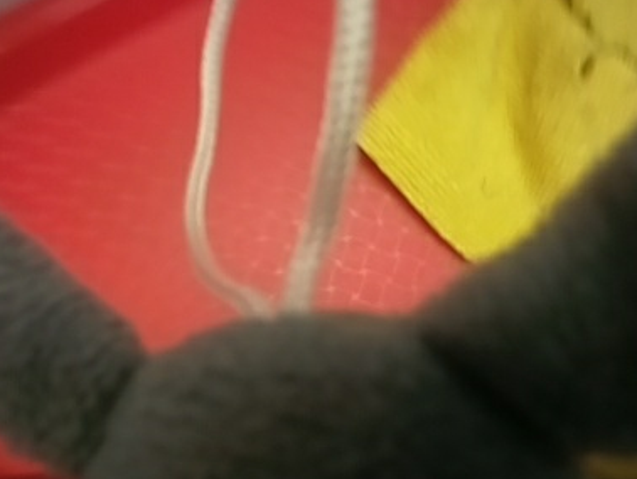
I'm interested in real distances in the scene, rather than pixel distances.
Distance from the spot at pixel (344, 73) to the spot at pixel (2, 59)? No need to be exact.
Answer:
Approximately 4 inches.
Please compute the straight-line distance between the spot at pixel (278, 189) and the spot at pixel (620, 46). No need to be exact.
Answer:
Approximately 4 inches.
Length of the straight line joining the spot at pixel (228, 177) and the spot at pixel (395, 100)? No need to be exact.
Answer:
Approximately 2 inches.
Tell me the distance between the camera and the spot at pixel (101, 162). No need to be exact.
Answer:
Approximately 7 inches.
